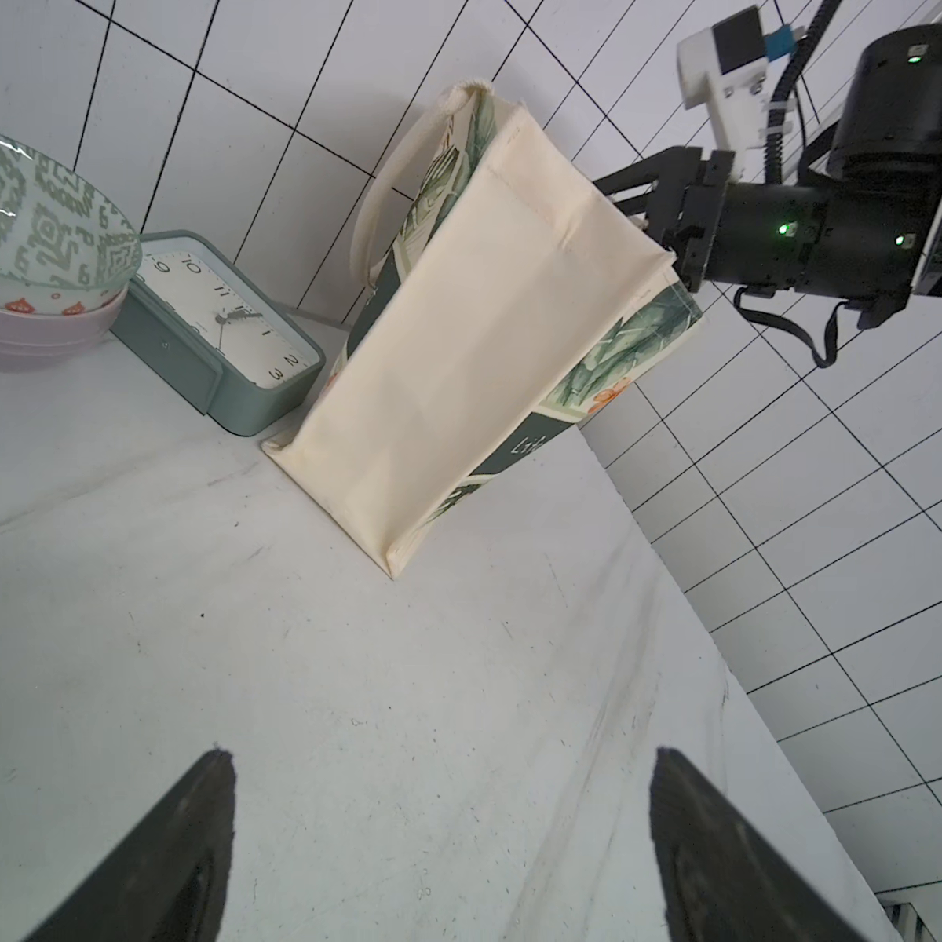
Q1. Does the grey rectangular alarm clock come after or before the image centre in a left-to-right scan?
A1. Before.

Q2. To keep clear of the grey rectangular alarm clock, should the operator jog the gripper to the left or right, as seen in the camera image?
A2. Right.

